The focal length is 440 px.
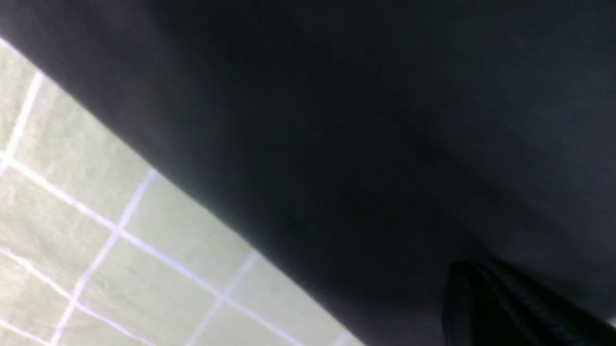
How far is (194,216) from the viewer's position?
0.161m

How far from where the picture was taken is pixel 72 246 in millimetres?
173

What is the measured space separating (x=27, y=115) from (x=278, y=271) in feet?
0.347

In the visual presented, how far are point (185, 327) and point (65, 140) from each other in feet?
0.283

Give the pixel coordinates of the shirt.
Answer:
(336, 119)

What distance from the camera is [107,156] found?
0.516ft

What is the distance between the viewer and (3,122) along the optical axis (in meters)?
0.158

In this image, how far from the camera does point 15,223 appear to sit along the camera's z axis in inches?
6.83

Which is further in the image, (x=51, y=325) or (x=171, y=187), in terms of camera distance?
(x=51, y=325)

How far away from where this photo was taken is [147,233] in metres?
0.166

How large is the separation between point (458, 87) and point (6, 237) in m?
0.180

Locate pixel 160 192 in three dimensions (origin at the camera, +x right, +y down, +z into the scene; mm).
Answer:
(-57, 4, 159)

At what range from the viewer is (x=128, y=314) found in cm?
18.2

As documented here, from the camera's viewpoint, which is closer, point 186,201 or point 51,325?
point 186,201

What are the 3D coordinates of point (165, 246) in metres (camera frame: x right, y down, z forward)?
(-0.058, 0.025, 0.167)

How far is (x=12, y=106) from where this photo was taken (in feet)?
0.510

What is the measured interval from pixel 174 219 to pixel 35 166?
5.5 centimetres
